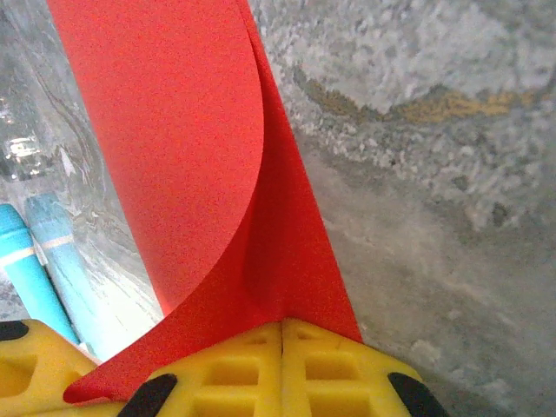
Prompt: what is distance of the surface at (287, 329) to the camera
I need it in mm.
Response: About 83 mm

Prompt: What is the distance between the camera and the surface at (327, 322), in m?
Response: About 0.080 m

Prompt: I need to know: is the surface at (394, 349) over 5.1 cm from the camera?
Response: Yes

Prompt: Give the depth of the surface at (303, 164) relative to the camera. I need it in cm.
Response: About 7.1 cm

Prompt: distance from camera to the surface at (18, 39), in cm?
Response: About 19.0 cm

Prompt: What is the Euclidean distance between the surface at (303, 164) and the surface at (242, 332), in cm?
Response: About 4.9 cm

